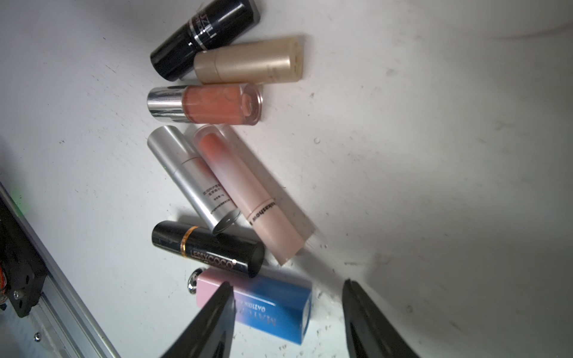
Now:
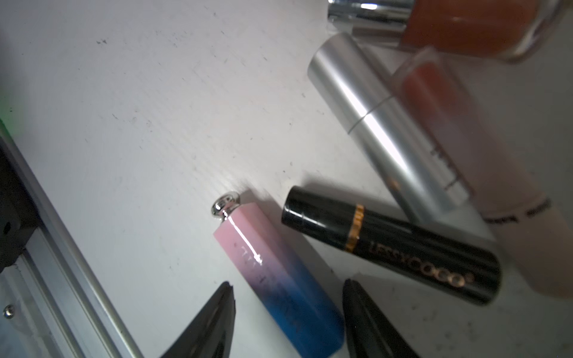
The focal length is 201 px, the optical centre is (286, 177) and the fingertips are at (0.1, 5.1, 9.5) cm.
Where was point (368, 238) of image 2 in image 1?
[188, 248]
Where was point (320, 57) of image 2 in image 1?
[151, 140]
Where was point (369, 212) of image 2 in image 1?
[193, 231]
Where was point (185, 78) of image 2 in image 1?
[108, 159]
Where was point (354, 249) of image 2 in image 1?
[185, 255]
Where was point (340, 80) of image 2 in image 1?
[161, 153]
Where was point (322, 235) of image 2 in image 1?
[171, 249]
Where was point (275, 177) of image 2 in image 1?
[163, 214]
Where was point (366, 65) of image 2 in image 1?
[177, 141]
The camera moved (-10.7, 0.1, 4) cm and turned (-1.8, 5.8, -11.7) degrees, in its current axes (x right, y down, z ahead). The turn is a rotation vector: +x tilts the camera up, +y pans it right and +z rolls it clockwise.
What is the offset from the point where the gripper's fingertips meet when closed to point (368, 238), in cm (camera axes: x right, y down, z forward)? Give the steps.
In image 1: (188, 248)
Lens distortion: small
Without the rotation = (188, 248) rotated by (1.8, -5.8, 11.7) degrees = (150, 221)
Parallax in x = 150 - 368 = -218 px
Pixels from centre = 150 - 286 = -136 px
Depth = (focal length * move right - pixels from centre * move ahead) / parallax = (201 * (-10.7) - (-136) * 4) / (-218) = (-2150.7 - (-544)) / (-218) = -1606.7 / (-218) = 7.4 cm
Right of the camera = (x - centre x) * depth / focal length = (368 - 286) * 7.4 / 201 = 3.0 cm
Down from the camera = (y - centre y) * depth / focal length = (238 - 177) * 7.4 / 201 = 2.2 cm
Offset = (right, down, depth) - fingertips = (3.0, 2.2, 7.4) - (0.1, 5.1, 9.5) = (2.9, -2.9, -2.1) cm
Between the fingers? no
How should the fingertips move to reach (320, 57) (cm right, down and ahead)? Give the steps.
In image 1: (151, 140)
Lens distortion: small
Without the rotation = (151, 140) rotated by (1.8, -5.8, 11.7) degrees = (130, 99)
Parallax in x = 130 - 320 = -190 px
Pixels from centre = 130 - 286 = -156 px
Depth = (focal length * move right - pixels from centre * move ahead) / parallax = (201 * (-10.7) - (-156) * 4) / (-190) = (-2150.7 - (-624)) / (-190) = -1526.7 / (-190) = 8.0 cm
Right of the camera: about 1.4 cm
Down from the camera: about -4.5 cm
Offset = (right, down, depth) - fingertips = (1.4, -4.5, 8.0) - (0.1, 5.1, 9.5) = (1.3, -9.6, -1.5) cm
Between the fingers? no
